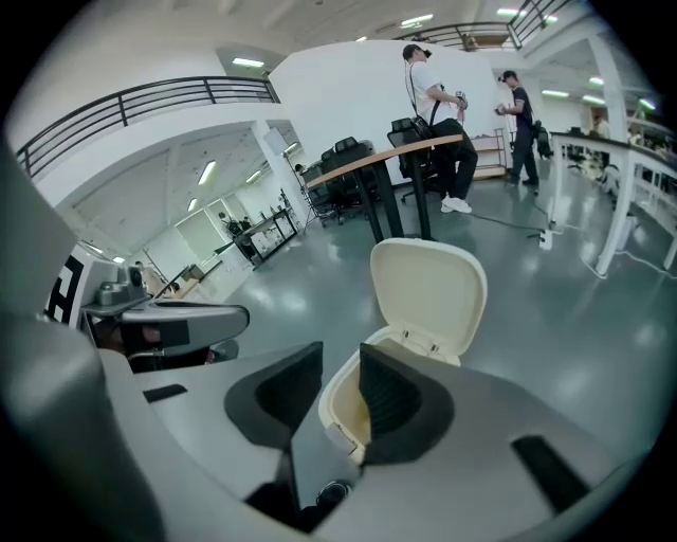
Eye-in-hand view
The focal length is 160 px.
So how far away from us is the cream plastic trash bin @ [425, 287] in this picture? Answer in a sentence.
The cream plastic trash bin @ [425, 287] appears at a camera distance of 0.8 ft.
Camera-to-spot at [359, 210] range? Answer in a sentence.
The distance from the camera to the spot at [359, 210] is 8.3 ft.
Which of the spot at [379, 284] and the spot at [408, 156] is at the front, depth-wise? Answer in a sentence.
Out of the spot at [379, 284] and the spot at [408, 156], closest to the camera is the spot at [379, 284].
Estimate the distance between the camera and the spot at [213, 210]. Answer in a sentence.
The spot at [213, 210] has a depth from the camera of 16.8 ft.
